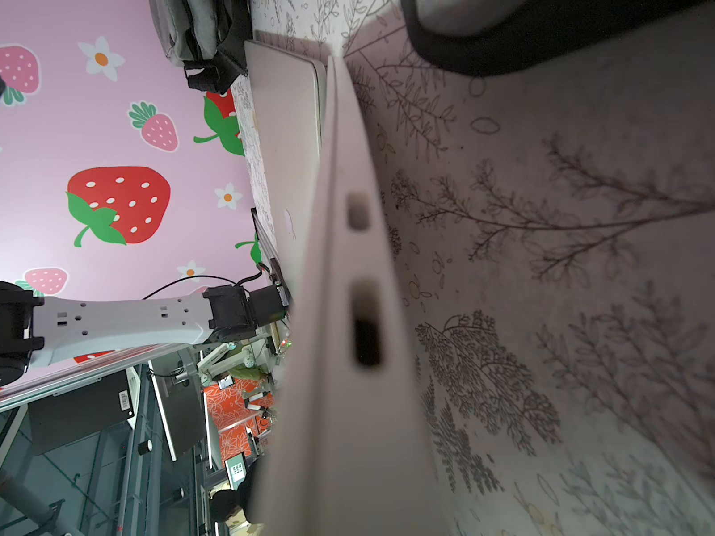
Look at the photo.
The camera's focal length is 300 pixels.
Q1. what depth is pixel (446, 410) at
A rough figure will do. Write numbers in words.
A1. sixteen centimetres

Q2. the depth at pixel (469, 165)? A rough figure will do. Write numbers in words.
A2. eleven centimetres

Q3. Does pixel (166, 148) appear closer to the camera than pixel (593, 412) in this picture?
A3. no

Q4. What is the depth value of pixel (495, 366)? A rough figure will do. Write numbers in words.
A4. twelve centimetres

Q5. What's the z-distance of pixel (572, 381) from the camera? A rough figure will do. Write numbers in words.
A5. nine centimetres

